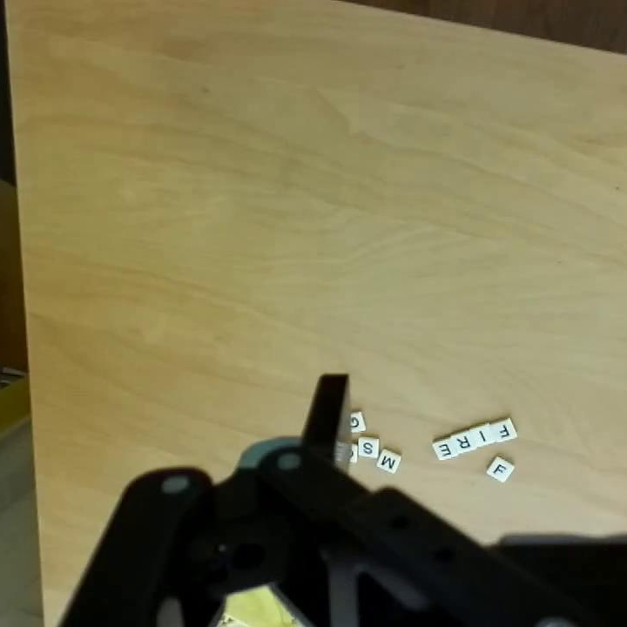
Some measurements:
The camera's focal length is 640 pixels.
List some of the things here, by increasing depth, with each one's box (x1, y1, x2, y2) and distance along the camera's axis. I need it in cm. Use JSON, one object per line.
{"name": "white object", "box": [489, 417, 517, 442], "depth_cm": 56.5}
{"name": "white object", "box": [450, 429, 478, 455], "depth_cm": 57.5}
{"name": "white object", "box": [486, 456, 515, 482], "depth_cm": 58.0}
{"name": "white object", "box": [433, 436, 459, 461], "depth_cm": 58.3}
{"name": "white object", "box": [358, 436, 380, 459], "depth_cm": 59.6}
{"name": "white object", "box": [376, 449, 401, 474], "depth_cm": 60.0}

